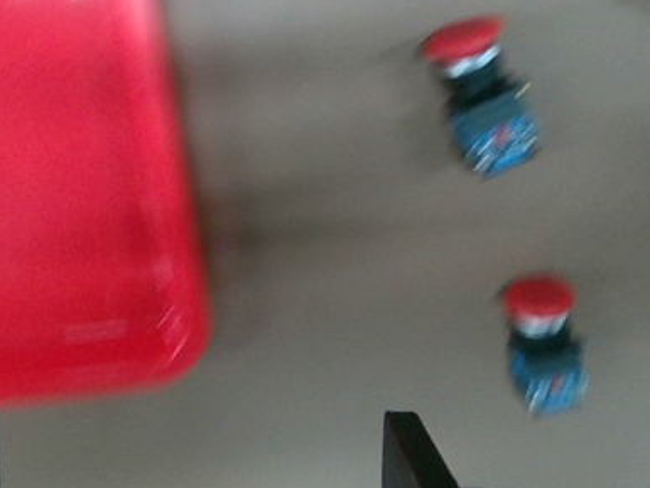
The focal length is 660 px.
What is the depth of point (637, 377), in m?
0.42
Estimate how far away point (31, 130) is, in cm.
36.0
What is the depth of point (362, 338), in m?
0.41
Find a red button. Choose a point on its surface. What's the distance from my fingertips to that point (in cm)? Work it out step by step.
Where the fingertips would meet: at (192, 425), depth ≈ 16.4 cm
Red button: at (461, 39), depth ≈ 33.3 cm
Forward = object depth - fingertip depth = 33.3 - 16.4 = 16.9 cm
Right of the fingertips ≈ 12.7 cm
Down from the fingertips ≈ -13.3 cm
Straight-line distance = √(forward² + right² + down²) = √(16.9² + 12.7² + (-13.3)²) = 25.0 cm
